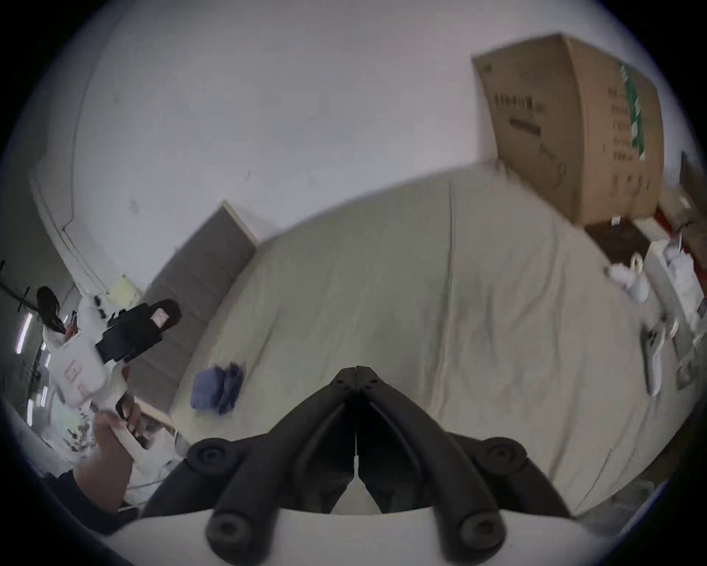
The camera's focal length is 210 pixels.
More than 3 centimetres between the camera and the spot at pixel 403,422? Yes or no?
Yes
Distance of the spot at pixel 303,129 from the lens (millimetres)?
795 millimetres
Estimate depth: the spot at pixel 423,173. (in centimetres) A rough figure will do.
89 centimetres
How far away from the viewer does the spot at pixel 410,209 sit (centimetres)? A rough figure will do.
72 centimetres
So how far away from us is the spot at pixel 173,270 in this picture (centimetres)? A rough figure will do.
76 centimetres
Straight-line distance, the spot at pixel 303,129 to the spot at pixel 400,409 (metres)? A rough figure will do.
1.09 metres
